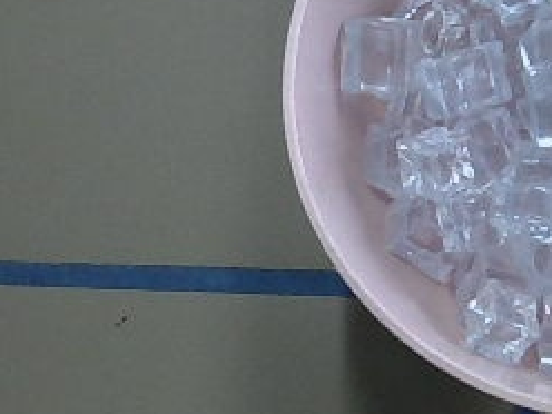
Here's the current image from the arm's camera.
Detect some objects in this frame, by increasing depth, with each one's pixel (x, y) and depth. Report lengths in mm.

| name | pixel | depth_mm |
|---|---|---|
| clear plastic cube | [499, 321] | 331 |
| clear plastic cube | [455, 85] | 342 |
| clear plastic cube | [379, 56] | 342 |

